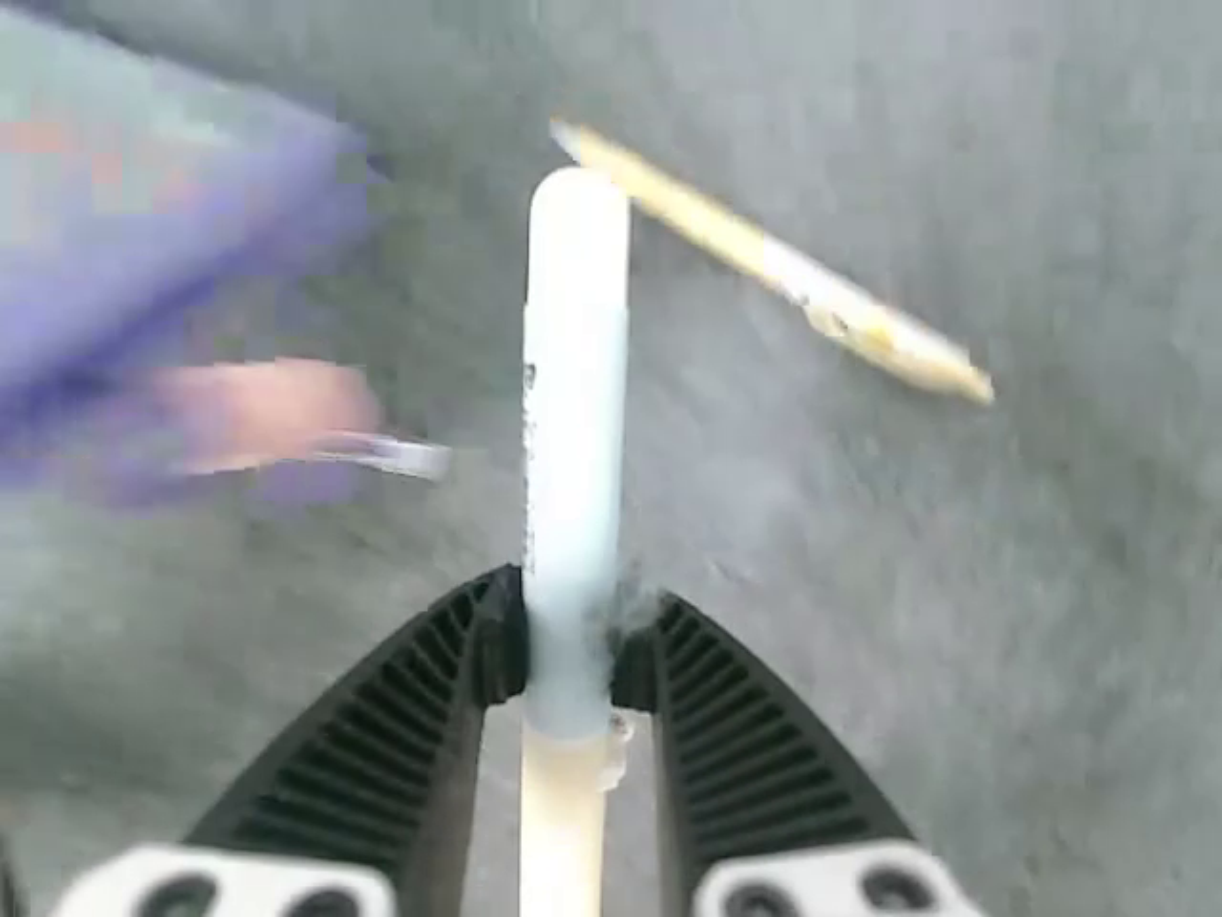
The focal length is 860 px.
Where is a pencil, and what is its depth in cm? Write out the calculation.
Pixel: (783, 270)
Opposite edges: (554, 140), (994, 401)
Size in the image = sqrt((994 - 554)^2 + (401 - 140)^2) = 512 px
True size: about 15.6 cm
Distance = focal length * true size / size in the image = 860 * 15.6 / 512 = 26.2 cm
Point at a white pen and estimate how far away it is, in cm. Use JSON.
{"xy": [575, 383], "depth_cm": 12.0}
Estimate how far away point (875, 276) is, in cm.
26.3
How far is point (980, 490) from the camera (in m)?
0.267
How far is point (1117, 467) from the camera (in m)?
0.267
